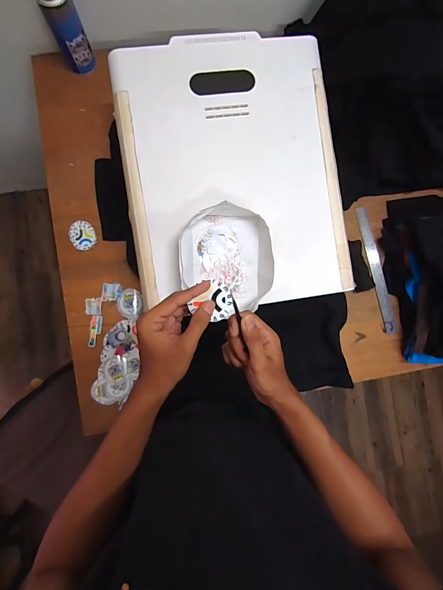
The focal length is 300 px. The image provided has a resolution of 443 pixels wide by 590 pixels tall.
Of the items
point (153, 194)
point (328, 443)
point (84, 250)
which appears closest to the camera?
point (328, 443)

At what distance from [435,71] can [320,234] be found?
0.327 meters

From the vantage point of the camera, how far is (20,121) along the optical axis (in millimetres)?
1620

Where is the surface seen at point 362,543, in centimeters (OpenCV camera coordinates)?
(16.6, 29.3, 35.0)

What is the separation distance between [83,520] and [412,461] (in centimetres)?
180.2

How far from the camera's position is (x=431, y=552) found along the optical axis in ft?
5.037

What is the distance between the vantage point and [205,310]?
0.367 meters

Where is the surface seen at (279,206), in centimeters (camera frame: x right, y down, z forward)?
(11.0, -16.6, 56.0)

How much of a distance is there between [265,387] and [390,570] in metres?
0.233

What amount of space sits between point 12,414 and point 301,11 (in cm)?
132.8

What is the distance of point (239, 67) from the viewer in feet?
1.859

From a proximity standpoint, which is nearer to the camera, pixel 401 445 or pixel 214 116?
pixel 214 116

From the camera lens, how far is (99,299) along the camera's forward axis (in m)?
0.684

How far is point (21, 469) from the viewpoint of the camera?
849 millimetres

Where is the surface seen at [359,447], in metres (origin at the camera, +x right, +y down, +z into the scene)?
(0.710, 0.787, 1.535)

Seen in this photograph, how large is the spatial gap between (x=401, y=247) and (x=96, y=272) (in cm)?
71.9

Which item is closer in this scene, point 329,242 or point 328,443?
point 328,443

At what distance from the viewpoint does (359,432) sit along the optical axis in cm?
153.7

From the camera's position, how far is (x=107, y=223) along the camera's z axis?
27.21 inches

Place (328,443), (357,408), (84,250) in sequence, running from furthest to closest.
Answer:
(357,408)
(84,250)
(328,443)

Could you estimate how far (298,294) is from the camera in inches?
22.08

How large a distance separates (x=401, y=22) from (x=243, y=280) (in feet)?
1.686

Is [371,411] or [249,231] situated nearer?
[249,231]
